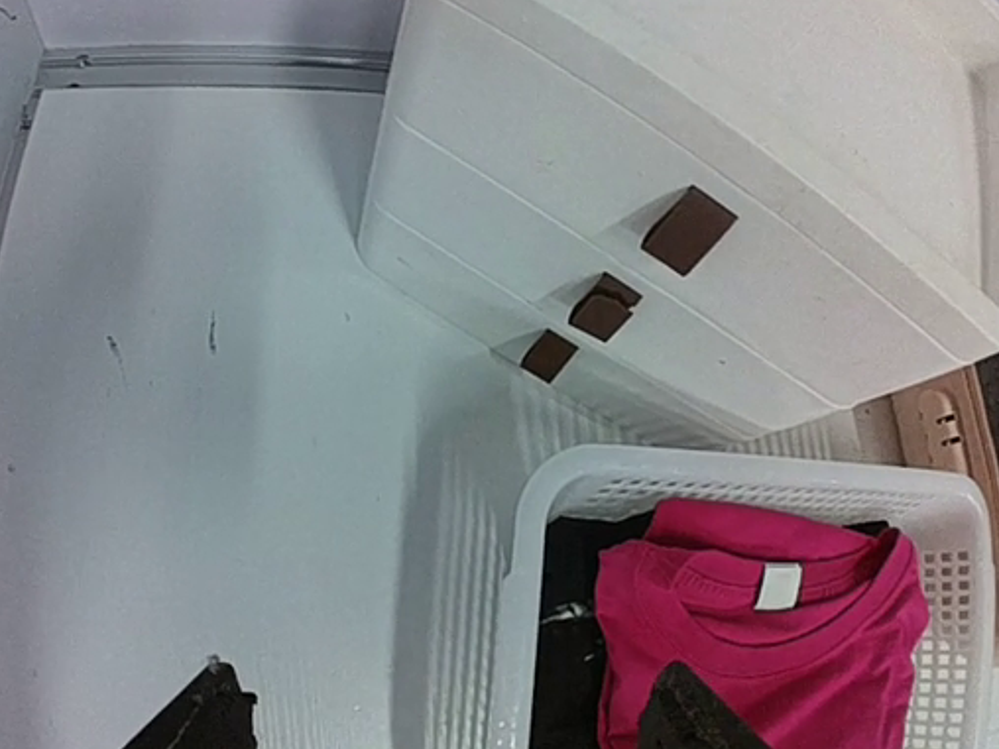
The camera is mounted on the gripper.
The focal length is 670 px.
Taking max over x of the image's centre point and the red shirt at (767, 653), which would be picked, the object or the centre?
The object
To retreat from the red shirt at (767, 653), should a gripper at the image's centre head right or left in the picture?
Left
